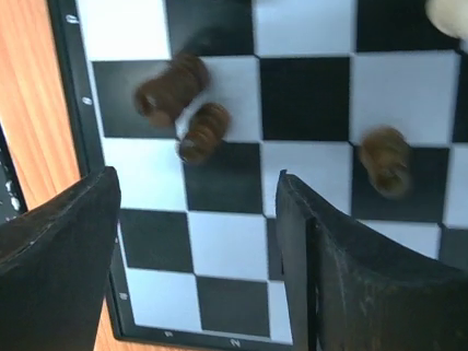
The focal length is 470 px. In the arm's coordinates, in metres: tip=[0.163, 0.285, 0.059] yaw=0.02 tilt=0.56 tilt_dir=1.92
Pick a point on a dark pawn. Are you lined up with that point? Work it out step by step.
Dark pawn: pixel (384, 149)
Going straight down, the gripper lands at: (215, 145)
Gap right in the image ≈ 0.058 m
Gap up in the image ≈ 0.008 m
Image right, in the arm's axes = (cos(yaw), sin(yaw)) = (cos(0.02), sin(0.02)) = (1.000, 0.020)
Image up, in the arm's axes = (-sin(yaw), cos(yaw)) = (-0.020, 1.000)
Move = gap right × image right + gap up × image up = 0.058 × (1.000, 0.020) + 0.008 × (-0.020, 1.000) = (0.058, 0.009) m
Target = tip + move = (0.163, 0.285) + (0.058, 0.009) = (0.221, 0.294) m
Distance to move = √(0.058² + 0.009²) = 0.059 m
Lined up (within 0.02 m)? 0.059 ≥ 0.02, so no
